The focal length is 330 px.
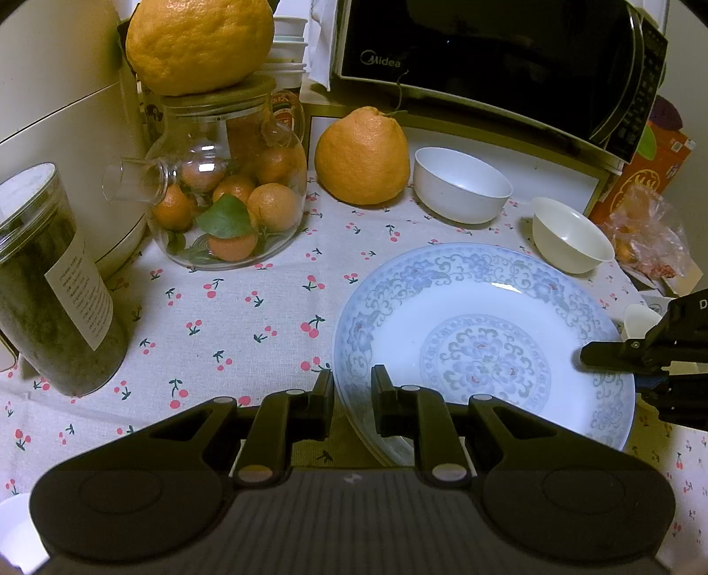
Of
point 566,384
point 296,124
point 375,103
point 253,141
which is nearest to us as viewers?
point 566,384

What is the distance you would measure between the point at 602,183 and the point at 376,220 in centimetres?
43.7

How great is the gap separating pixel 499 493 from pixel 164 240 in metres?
0.261

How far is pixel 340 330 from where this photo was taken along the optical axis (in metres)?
0.165

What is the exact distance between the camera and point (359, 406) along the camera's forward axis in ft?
0.474

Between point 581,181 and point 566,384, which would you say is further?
point 581,181

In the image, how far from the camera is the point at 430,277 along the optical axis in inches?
8.42

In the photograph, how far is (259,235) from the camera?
0.762 ft

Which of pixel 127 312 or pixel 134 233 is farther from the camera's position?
pixel 134 233

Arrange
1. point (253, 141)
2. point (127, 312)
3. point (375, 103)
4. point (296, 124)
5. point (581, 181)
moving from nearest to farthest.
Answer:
point (127, 312) < point (253, 141) < point (296, 124) < point (375, 103) < point (581, 181)

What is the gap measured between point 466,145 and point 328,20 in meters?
0.231

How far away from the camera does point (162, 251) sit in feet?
0.760

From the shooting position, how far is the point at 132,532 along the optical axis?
0.119ft

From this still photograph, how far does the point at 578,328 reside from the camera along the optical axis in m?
0.191

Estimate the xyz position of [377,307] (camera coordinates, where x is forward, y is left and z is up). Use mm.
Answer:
(191, -15, -4)

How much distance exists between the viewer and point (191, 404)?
0.518 feet

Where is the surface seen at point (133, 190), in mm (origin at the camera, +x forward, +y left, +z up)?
(167, 139, 70)

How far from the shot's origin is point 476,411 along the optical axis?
0.084 meters

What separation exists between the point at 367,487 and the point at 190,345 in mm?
163

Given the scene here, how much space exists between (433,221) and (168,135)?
25.4 centimetres

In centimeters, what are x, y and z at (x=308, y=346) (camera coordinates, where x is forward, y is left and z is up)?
(19.5, 2.6, -2.7)

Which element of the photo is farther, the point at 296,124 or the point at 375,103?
the point at 375,103

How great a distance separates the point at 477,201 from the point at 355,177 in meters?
0.118
